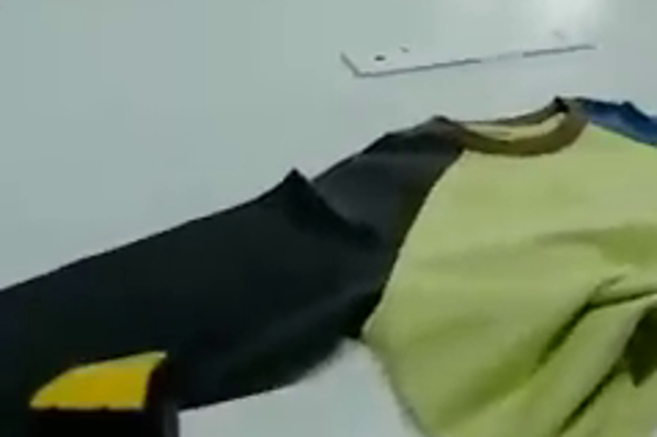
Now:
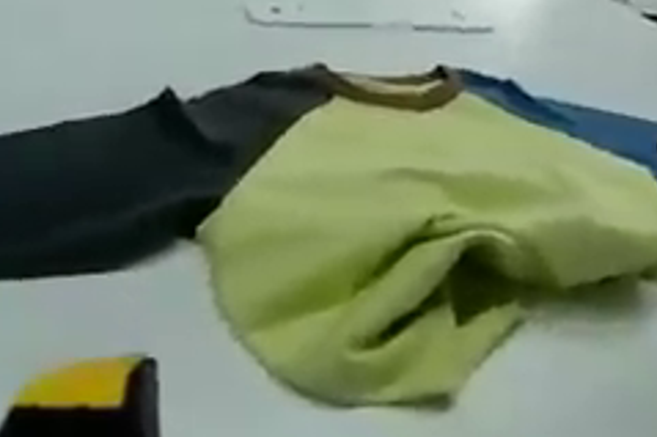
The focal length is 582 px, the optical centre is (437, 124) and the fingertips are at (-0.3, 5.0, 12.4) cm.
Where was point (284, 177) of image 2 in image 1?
[441, 256]
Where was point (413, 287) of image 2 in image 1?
[598, 364]
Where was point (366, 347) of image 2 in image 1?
[560, 433]
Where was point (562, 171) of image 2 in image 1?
out of view
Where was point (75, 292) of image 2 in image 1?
[248, 418]
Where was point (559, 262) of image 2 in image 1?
out of view
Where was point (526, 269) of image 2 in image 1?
out of view
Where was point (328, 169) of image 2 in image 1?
[484, 241]
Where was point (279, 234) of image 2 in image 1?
[449, 323]
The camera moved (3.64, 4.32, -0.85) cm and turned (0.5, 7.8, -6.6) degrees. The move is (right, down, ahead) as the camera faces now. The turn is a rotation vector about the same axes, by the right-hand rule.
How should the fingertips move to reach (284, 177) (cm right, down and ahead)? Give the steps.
Same point in image 1: (441, 256)
Lens distortion: small
Without the rotation = (441, 256) rotated by (-0.5, -7.8, 6.6) degrees = (346, 258)
Shift in y = 258 - 177 = 81 px
Pixels from centre = 258 - 124 = 134 px
Depth = (focal length * move down - pixels from centre * move ahead) / shift = (582 * 4.32 - 134 * (-0.85)) / 81 = (2514.24 - (-113.9)) / 81 = 2628.14 / 81 = 32.4 cm
Right of the camera: about -8.7 cm
Down from the camera: about 3.0 cm
From the fingertips = (right, down, depth) - fingertips = (-8.7, 3.0, 32.4) - (-0.3, 5.0, 12.4) = (-8.4, -2.0, 20.0) cm
Would closing now pinch that exact spot? no
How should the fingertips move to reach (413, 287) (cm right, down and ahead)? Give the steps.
Same point in image 1: (598, 364)
Lens distortion: too large to triangulate
Estimated depth: about 25.7 cm
Right of the camera: about -1.1 cm
Down from the camera: about 7.4 cm
From the fingertips = (right, down, depth) - fingertips = (-1.1, 7.4, 25.7) - (-0.3, 5.0, 12.4) = (-0.8, 2.4, 13.3) cm
Would closing now pinch that exact spot? no
